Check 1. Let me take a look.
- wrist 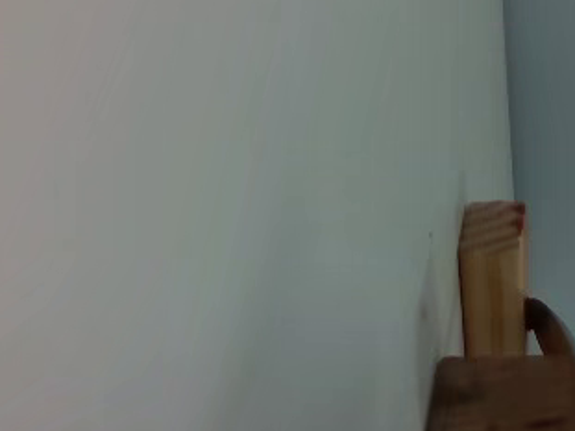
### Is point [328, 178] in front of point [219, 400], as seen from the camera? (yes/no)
No.

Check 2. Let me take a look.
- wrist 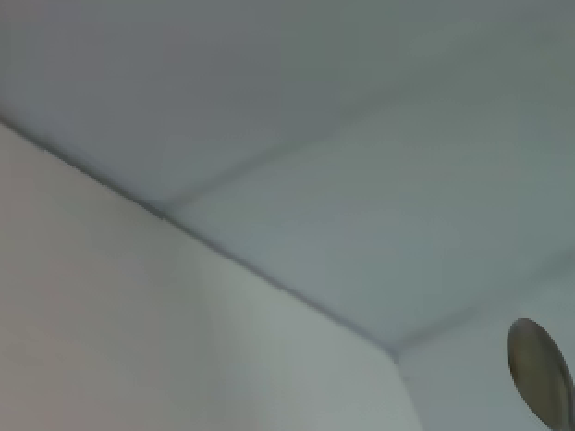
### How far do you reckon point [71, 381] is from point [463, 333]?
~522 mm.

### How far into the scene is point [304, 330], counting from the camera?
~776 mm.

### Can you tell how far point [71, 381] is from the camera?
~463 mm.

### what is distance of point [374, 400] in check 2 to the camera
~849 mm.

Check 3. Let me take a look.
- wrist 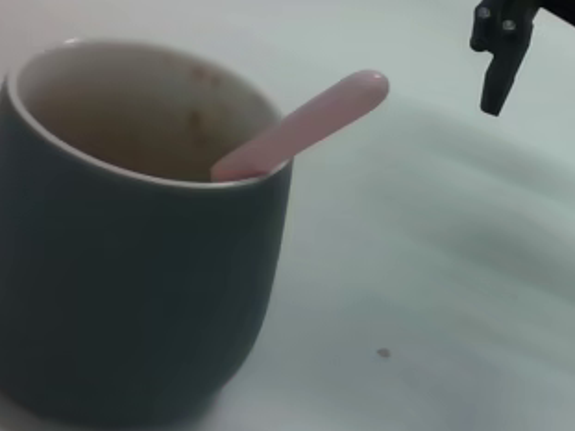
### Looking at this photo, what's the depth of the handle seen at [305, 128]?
~282 mm.

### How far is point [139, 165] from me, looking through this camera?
~354 mm.

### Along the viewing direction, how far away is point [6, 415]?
~321 mm.

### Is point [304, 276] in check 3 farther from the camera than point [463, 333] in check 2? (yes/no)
No.

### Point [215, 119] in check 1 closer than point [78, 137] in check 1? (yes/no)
No.

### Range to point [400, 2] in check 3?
~684 mm.

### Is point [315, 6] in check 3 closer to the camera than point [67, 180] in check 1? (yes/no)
No.

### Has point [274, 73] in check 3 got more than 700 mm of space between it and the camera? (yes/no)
No.

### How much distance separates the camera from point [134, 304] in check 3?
~292 mm.

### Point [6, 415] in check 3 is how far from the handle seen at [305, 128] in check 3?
~119 mm.

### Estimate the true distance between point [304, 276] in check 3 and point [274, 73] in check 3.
~165 mm.

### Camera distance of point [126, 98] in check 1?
~78 mm.

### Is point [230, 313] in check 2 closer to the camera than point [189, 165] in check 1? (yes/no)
No.

